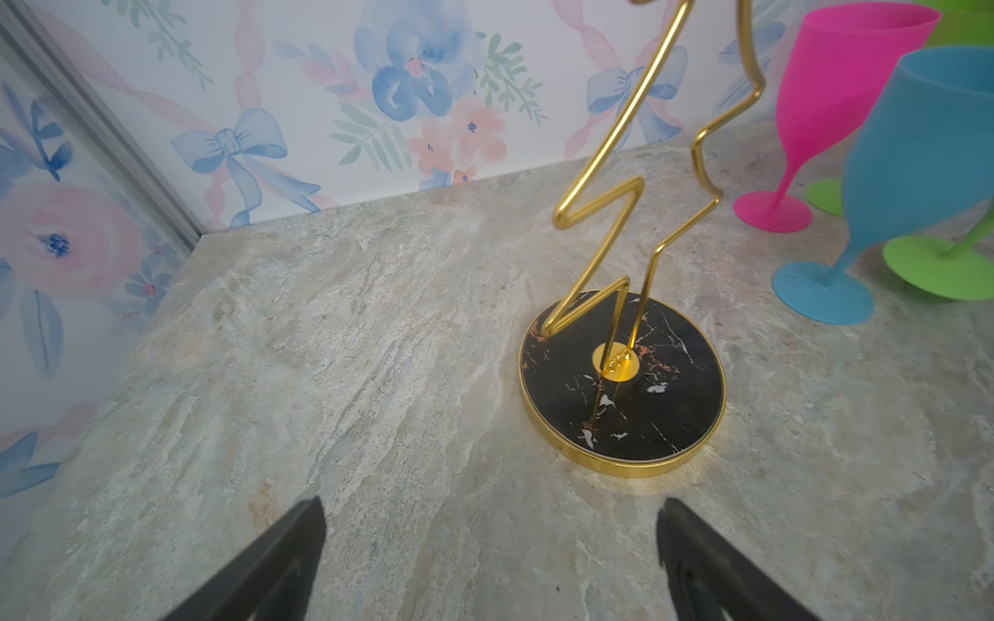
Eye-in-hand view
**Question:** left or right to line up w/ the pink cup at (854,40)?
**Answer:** right

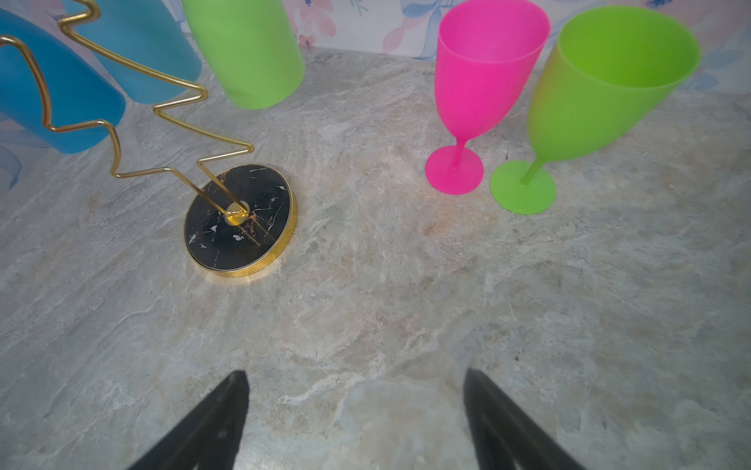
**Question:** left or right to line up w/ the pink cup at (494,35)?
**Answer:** right

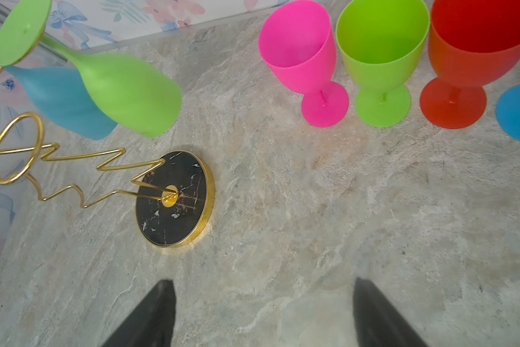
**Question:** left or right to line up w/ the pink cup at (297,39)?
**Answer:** right

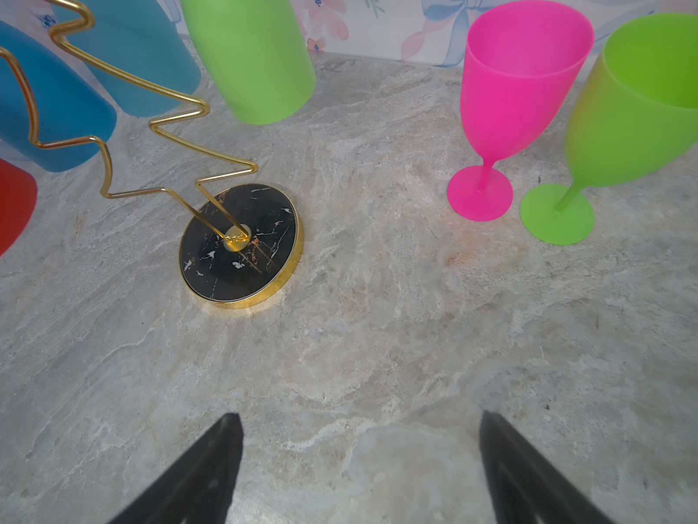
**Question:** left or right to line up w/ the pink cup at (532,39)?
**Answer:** right

